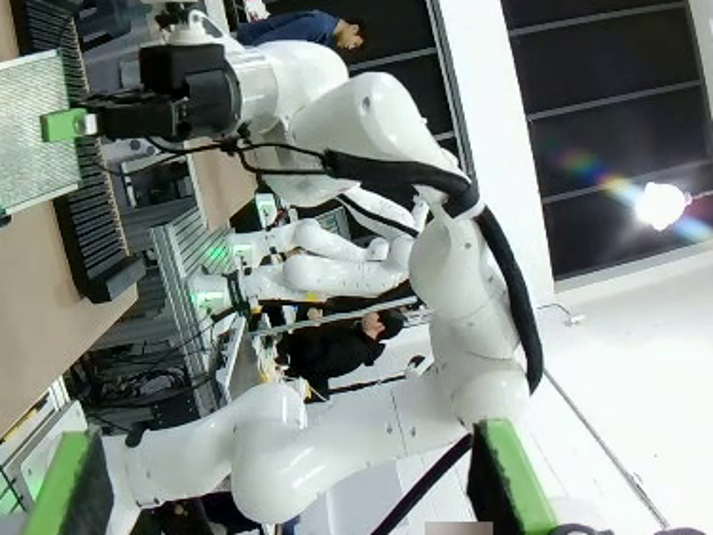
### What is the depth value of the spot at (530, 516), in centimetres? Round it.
The spot at (530, 516) sits about 10 centimetres away.

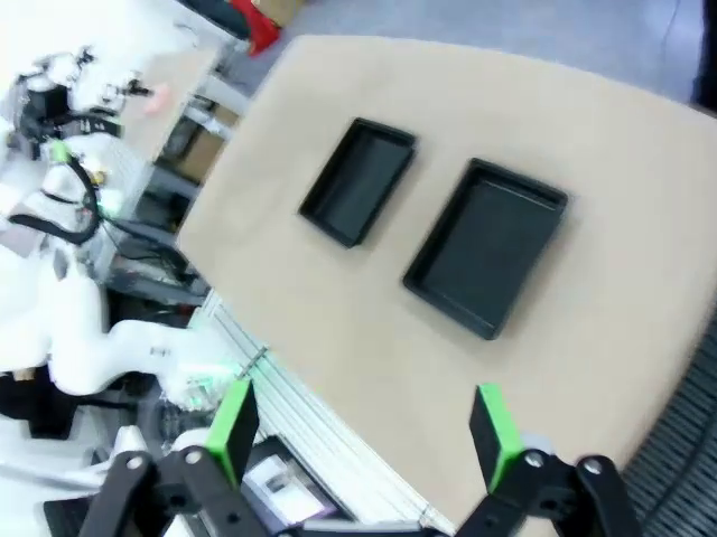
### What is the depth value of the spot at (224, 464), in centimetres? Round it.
The spot at (224, 464) sits about 10 centimetres away.

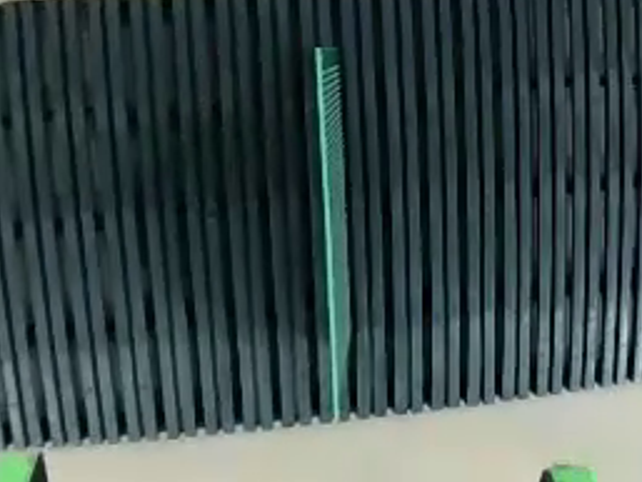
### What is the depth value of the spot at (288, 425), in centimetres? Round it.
The spot at (288, 425) sits about 38 centimetres away.

